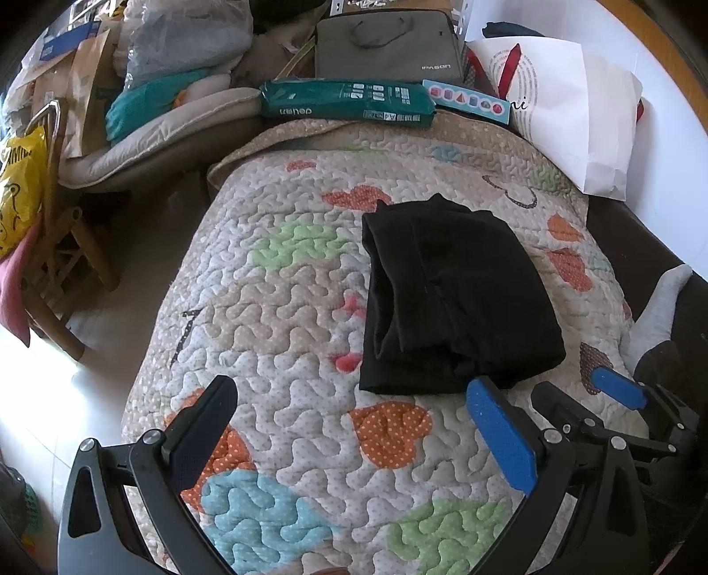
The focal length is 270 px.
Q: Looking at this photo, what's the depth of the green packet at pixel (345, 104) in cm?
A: 39.7 centimetres.
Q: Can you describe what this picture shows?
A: A robot gripper is in front of a bed with a folded dark garment on it, with bags and other household items piled around the far end and a chair off to the left.
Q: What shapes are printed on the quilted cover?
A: It has colourful heart shapes printed on it.
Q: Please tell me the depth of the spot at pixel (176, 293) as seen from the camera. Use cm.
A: 25.6 centimetres.
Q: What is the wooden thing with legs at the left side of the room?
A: It is a wooden chair.
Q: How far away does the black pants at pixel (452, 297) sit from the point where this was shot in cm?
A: 19.4 centimetres.
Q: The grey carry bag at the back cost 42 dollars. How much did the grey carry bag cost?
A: 42 dollars
